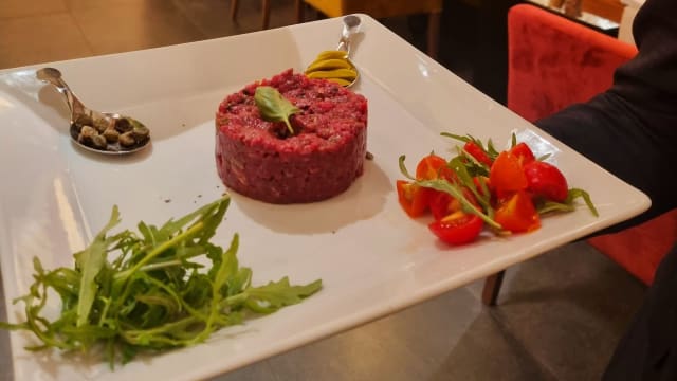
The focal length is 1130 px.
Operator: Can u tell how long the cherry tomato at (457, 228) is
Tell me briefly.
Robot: 28 millimeters.
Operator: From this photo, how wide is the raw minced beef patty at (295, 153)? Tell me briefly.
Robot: About 87 millimeters, judging by the image.
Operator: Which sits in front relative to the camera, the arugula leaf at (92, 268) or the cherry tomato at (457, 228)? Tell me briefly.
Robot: the arugula leaf
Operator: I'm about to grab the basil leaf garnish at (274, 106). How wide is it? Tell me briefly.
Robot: Close to 16 millimeters.
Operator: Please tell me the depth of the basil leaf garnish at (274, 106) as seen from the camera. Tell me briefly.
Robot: The depth is 631 millimeters.
